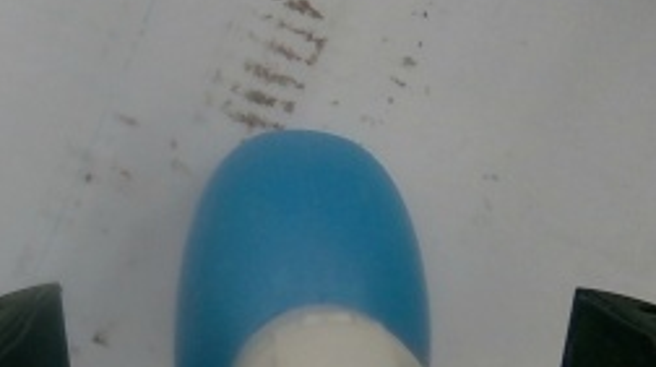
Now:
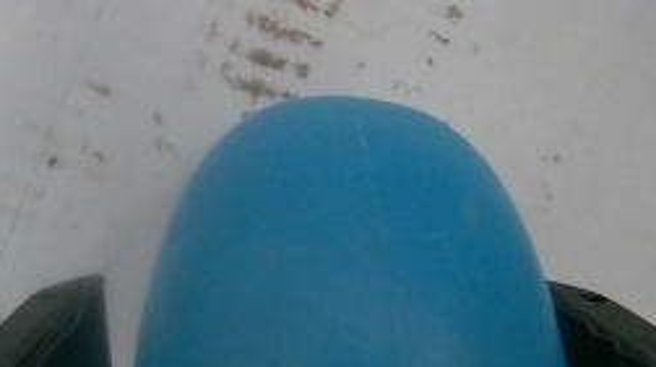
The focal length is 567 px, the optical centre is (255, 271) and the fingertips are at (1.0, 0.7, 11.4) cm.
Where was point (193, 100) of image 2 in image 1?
[202, 129]
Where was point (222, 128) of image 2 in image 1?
[225, 152]
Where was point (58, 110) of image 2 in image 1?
[93, 137]
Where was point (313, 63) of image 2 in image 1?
[297, 101]
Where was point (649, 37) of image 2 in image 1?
[566, 83]
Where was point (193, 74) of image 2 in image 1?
[202, 109]
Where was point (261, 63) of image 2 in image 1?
[256, 101]
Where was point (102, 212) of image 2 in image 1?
[127, 219]
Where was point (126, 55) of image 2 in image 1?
[149, 94]
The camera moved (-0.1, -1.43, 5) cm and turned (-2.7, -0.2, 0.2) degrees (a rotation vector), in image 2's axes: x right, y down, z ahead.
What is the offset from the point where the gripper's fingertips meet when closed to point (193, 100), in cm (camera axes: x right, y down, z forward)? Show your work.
Same point in image 1: (202, 129)
Lens distortion: small
With the camera's turn undone = (202, 129) rotated by (2.7, 0.2, -0.2) degrees = (203, 100)
Parallax in x = 203 − 193 = 10 px
Pixels from centre = 203 − 255 = -52 px
Depth = (focal length × move right − pixels from centre × move ahead) / parallax = (567 × (-0.1) − (-52) × 5) / 10 = (-56.7 − (-260)) / 10 = 203.3 / 10 = 20.3 cm
Right of the camera = (x − centre x) × depth / focal length = (193 − 255) × 20.3 / 567 = -2.2 cm
Down from the camera = (y − centre y) × depth / focal length = (100 − 271) × 20.3 / 567 = -6.1 cm
From the fingertips = (right, down, depth) − fingertips = (-2.2, -6.1, 20.3) − (1.0, 0.7, 11.4) = (-3.2, -6.8, 8.9) cm
If I closed now, would that point be between the fingertips? no
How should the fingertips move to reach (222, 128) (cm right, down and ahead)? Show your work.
Same point in image 1: (225, 152)
Lens distortion: small
With the camera's turn undone = (225, 152) rotated by (2.7, 0.2, -0.2) degrees = (226, 124)
Parallax in x = 226 − 222 = 4 px, too small to triangulate
Depth by eye ≈ 21.0 cm
Right of the camera = (x − centre x) × depth / focal length = (222 − 255) × 21.0 / 567 = -1.2 cm
Down from the camera = (y − centre y) × depth / focal length = (128 − 271) × 21.0 / 567 = -5.3 cm
From the fingertips = (right, down, depth) − fingertips = (-1.2, -5.3, 21.0) − (1.0, 0.7, 11.4) = (-2.2, -6.0, 9.6) cm
If I closed now, would that point be between the fingertips? no
